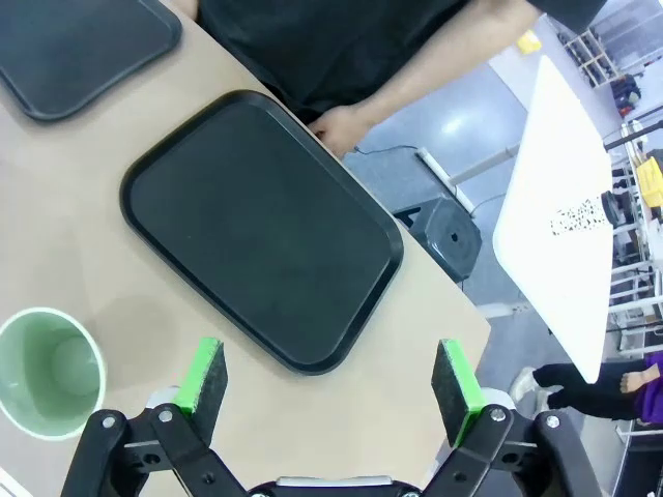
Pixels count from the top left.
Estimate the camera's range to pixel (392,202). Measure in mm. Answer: 1694
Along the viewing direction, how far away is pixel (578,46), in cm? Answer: 405.7
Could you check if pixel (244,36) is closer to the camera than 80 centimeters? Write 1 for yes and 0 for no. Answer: 1
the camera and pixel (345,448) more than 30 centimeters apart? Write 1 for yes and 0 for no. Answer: 1
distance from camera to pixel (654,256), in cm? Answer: 203.5
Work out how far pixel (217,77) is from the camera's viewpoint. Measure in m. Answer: 0.473
